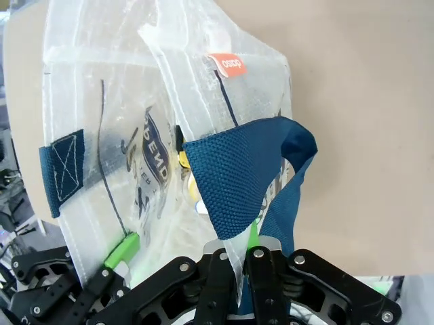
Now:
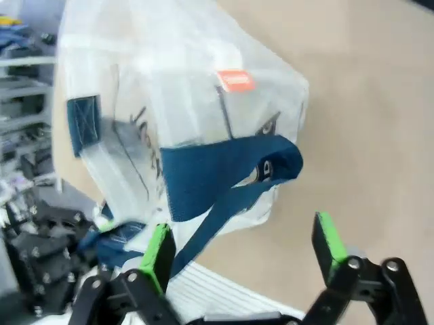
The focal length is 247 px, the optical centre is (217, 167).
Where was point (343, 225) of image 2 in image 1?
[350, 188]
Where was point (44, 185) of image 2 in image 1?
[26, 232]
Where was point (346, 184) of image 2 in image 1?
[345, 148]
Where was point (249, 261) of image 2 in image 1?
hidden
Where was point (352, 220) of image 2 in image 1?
[358, 180]
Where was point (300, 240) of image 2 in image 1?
[313, 214]
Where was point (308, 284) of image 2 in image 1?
[330, 253]
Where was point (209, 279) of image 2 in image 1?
hidden
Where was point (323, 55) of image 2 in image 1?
[293, 26]
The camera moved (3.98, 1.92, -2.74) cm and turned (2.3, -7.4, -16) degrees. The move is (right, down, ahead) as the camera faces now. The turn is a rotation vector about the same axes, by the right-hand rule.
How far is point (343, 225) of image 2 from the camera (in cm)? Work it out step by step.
In image 1: (350, 188)
Lens distortion: too large to triangulate
Depth ≈ 36.8 cm
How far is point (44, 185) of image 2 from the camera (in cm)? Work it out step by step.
In image 1: (26, 232)
Lens distortion: too large to triangulate
Depth ≈ 247.4 cm
